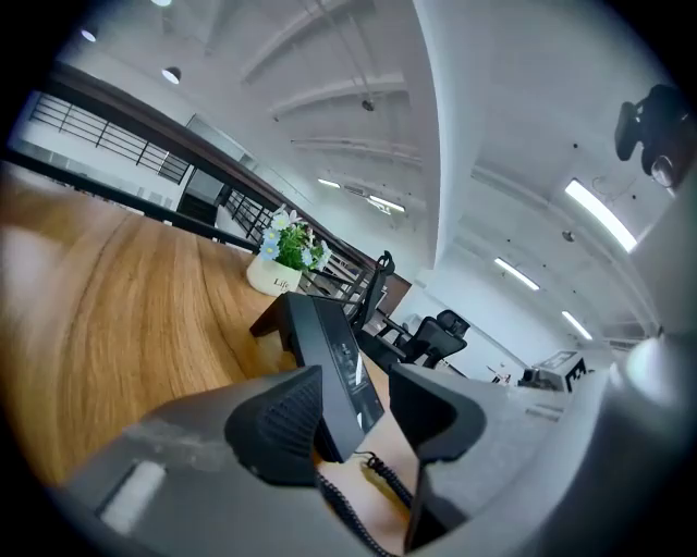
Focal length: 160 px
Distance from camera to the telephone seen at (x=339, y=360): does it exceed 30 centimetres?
no
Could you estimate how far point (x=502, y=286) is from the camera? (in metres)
3.494 metres
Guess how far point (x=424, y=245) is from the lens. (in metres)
4.625 metres
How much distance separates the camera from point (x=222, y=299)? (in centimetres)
23.6 centimetres
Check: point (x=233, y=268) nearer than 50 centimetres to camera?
yes
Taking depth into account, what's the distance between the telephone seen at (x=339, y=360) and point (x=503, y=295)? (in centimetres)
519.7 centimetres
